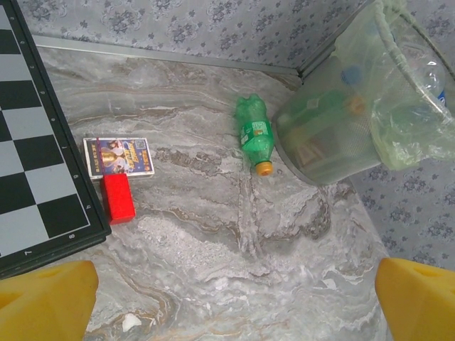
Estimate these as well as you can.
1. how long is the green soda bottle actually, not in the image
15.8 centimeters
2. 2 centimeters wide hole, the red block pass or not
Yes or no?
no
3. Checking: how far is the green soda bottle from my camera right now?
50.6 centimeters
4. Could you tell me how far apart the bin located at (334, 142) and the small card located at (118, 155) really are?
36.0 centimeters
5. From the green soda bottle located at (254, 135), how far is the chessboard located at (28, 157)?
33.8 centimeters
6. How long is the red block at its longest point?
6.4 centimeters
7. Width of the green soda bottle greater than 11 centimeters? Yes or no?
no
